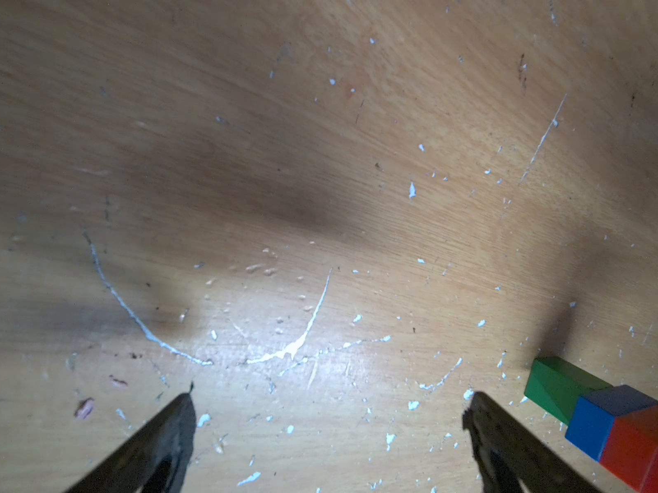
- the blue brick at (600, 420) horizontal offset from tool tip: right 17.5 cm
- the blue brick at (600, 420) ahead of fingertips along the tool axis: 4.8 cm
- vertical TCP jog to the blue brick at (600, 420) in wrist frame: down 8.2 cm
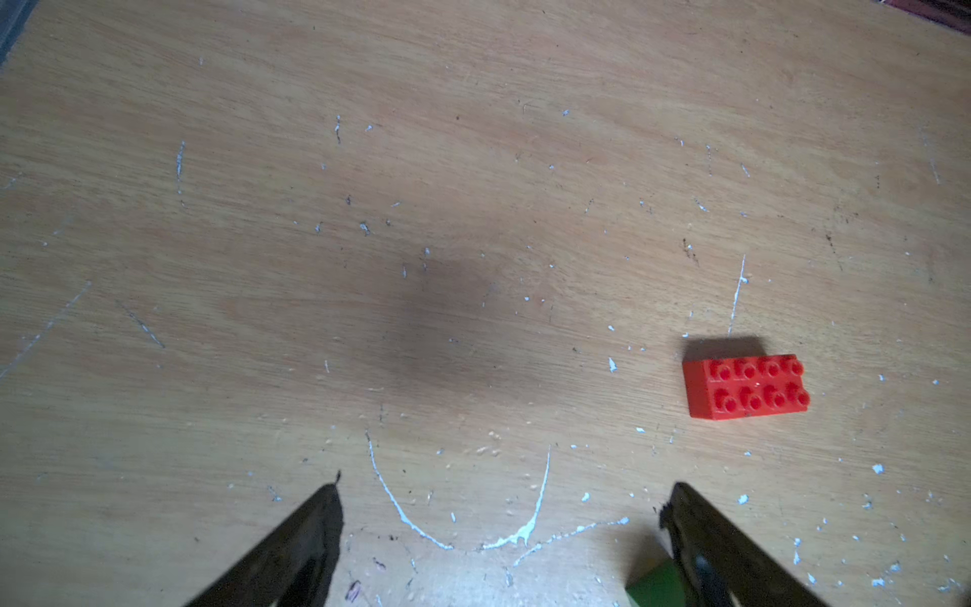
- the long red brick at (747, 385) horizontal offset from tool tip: right 14.6 cm
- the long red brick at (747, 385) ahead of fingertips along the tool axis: 9.5 cm
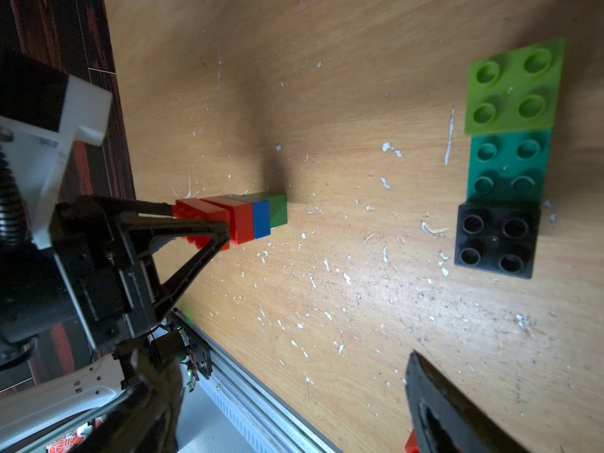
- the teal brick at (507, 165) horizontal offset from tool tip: right 11.0 cm
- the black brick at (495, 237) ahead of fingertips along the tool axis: 4.5 cm
